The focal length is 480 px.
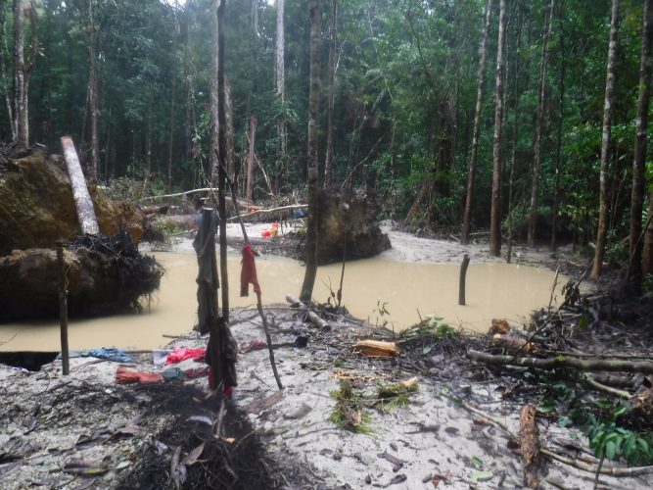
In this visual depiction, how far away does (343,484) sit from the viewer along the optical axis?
9.70 feet

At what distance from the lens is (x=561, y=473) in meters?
3.15

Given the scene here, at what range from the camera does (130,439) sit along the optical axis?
3.36m

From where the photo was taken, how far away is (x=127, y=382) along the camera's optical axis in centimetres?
420

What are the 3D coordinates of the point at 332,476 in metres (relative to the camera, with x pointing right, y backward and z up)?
(0.04, -3.02, -1.46)

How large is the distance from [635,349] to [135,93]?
938 inches

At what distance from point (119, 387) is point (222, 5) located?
316 cm

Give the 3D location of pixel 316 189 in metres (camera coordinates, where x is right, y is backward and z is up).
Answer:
(-0.14, -6.92, 0.80)

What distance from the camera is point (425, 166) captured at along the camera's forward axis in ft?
57.2

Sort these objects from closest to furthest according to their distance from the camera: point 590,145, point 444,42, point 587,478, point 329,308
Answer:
point 587,478, point 329,308, point 590,145, point 444,42

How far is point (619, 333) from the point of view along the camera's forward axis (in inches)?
238

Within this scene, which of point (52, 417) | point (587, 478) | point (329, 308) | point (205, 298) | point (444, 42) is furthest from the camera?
point (444, 42)

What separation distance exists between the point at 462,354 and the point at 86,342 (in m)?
4.77

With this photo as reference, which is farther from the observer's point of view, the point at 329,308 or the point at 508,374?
the point at 329,308

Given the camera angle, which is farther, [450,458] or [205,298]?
[205,298]

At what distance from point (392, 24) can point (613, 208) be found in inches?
469

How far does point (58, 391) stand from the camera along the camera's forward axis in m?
4.04

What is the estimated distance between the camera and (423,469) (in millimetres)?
3150

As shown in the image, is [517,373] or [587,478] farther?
[517,373]

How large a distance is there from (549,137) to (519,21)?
3735 mm

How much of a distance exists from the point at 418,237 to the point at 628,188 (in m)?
6.87

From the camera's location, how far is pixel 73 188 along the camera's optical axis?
29.8ft

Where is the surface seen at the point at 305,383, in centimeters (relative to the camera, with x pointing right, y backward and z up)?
(-18, -426, -123)
